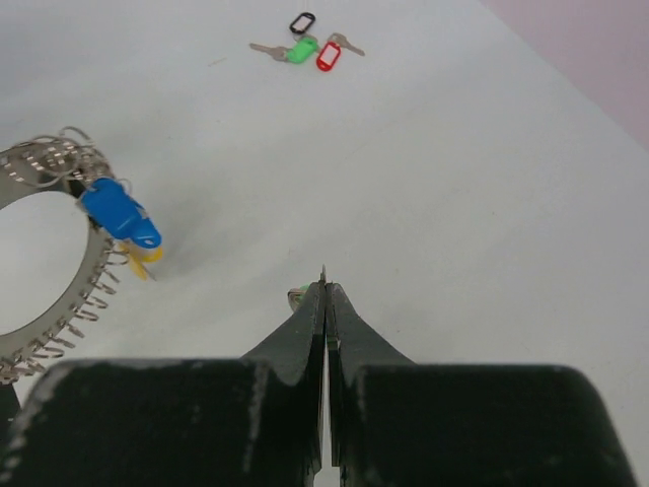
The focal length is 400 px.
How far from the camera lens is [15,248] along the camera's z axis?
0.37m

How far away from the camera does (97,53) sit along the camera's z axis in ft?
1.54

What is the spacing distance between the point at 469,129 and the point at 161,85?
0.36m

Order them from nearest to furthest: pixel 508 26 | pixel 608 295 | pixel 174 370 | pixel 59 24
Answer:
pixel 174 370 < pixel 608 295 < pixel 59 24 < pixel 508 26

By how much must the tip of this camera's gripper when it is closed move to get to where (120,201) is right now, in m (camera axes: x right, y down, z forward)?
(-0.121, -0.043, 0.081)

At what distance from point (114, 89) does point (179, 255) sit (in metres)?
0.23

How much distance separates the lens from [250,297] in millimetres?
369

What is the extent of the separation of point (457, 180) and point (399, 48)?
0.676ft

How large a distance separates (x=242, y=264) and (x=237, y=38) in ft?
1.00

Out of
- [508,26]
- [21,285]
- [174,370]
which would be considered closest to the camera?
[174,370]

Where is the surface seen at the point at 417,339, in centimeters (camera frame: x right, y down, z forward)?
(8.2, 8.6, 36.6)

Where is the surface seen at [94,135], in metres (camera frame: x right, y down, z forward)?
(-0.253, -0.119, 0.424)

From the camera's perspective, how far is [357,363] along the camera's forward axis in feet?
0.25

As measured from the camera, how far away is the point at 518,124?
479mm

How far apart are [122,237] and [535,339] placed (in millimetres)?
363

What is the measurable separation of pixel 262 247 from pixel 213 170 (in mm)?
103

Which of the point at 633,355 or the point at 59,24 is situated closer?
the point at 633,355

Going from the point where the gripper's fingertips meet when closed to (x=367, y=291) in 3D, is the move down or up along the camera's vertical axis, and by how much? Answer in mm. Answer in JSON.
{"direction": "down", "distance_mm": 27}

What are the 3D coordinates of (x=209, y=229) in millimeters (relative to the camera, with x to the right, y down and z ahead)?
(-118, -16, 392)

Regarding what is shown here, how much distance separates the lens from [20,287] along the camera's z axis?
356 mm

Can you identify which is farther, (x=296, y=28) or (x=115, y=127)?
(x=296, y=28)

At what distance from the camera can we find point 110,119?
1.425 ft

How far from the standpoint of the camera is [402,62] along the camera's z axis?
0.51 metres

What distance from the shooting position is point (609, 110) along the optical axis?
48.7 centimetres

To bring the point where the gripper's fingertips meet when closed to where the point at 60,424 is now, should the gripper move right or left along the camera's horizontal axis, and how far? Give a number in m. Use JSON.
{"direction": "left", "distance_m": 0.020}

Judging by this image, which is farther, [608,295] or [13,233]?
[608,295]

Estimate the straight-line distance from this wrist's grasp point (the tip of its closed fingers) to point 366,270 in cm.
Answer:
24.3
